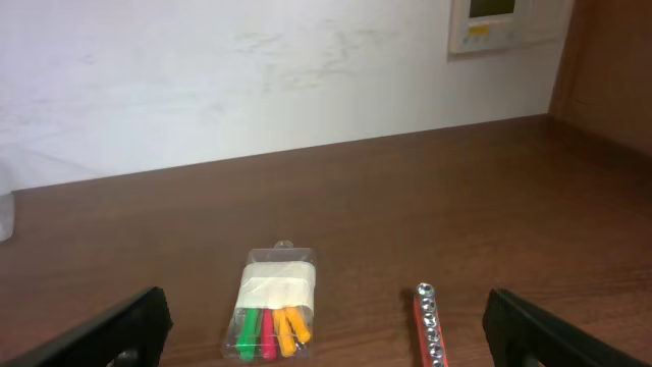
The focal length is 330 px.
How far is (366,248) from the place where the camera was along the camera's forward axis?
0.375m

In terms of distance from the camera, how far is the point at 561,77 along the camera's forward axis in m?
0.638

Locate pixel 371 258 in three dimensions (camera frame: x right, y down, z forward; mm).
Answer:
(53, 83, 360)

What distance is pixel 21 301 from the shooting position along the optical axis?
0.348 meters

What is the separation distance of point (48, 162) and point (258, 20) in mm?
442

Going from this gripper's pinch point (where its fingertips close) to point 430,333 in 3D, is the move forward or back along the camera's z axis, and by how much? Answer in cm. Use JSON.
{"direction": "forward", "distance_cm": 16.2}

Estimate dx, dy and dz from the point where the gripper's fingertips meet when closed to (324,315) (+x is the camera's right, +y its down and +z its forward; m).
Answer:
(0.002, 0.087, 0.206)

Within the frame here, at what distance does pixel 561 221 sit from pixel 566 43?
0.419 m

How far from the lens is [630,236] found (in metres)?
0.356

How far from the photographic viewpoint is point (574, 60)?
2.018 feet

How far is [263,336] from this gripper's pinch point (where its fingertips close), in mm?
192

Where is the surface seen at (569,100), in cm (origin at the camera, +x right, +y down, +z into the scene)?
(47.9, -15.9, 63.5)

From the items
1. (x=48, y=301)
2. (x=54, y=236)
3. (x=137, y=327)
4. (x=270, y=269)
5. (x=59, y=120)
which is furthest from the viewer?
(x=59, y=120)

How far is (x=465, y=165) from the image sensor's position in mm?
523

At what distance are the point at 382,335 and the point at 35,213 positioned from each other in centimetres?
55.4

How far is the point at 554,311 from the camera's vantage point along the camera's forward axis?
11.15 inches

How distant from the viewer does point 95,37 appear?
1.624ft

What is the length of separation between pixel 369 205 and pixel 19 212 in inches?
21.41

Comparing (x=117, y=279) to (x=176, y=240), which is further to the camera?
(x=176, y=240)

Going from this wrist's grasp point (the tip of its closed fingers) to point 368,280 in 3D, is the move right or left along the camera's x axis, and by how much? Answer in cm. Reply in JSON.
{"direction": "right", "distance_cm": 4.6}

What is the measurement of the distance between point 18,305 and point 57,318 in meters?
0.061

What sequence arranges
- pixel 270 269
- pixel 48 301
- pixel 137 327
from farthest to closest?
pixel 48 301 → pixel 270 269 → pixel 137 327

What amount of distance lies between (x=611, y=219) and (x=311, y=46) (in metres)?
0.477

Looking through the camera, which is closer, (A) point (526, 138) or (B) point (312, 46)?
(B) point (312, 46)

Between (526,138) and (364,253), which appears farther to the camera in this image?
(526,138)

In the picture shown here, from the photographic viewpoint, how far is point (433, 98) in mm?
626

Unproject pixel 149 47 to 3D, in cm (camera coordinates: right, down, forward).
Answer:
(-27.2, -21.1, 51.2)
